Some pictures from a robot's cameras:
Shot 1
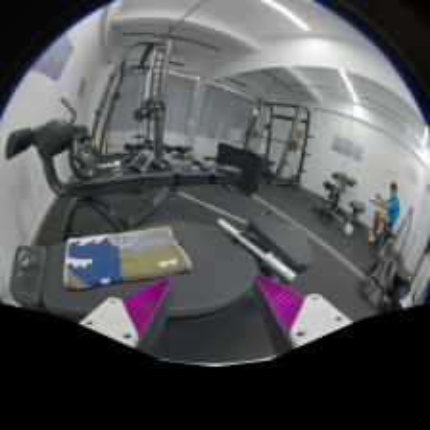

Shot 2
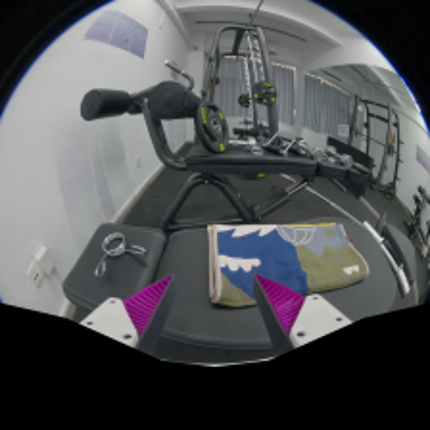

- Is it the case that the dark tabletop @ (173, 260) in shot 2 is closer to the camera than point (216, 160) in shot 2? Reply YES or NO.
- YES
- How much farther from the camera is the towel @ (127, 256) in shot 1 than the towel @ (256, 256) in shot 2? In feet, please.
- 0.3 ft
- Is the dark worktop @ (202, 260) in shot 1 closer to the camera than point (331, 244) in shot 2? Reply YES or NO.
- NO
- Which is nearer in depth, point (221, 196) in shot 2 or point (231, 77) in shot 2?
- Point (221, 196) in shot 2
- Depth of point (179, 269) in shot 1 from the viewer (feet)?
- 1.4 ft
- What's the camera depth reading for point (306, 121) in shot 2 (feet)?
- 12.5 ft
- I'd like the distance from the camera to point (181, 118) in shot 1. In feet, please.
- 13.9 ft
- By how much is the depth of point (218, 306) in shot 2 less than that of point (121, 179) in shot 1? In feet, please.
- 1.7 ft
